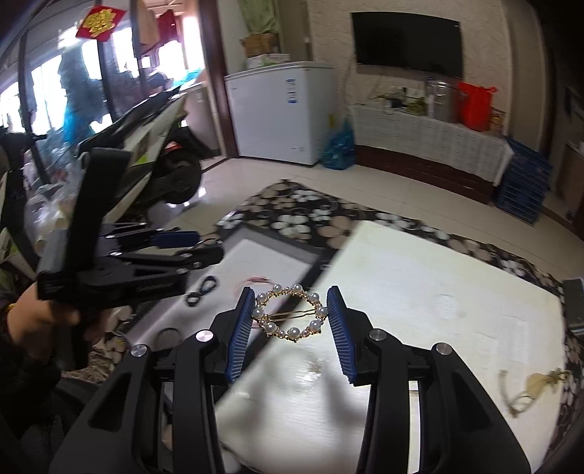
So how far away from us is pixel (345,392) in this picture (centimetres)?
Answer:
Roughly 13.2 cm
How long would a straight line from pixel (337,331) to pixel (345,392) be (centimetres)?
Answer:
Roughly 8.4 cm
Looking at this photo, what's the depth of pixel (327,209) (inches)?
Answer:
Roughly 18.7 in
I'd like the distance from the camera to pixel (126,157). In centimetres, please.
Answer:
Roughly 10.2 cm
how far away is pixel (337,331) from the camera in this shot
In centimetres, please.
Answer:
Roughly 9.1 cm
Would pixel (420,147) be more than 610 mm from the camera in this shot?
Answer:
Yep
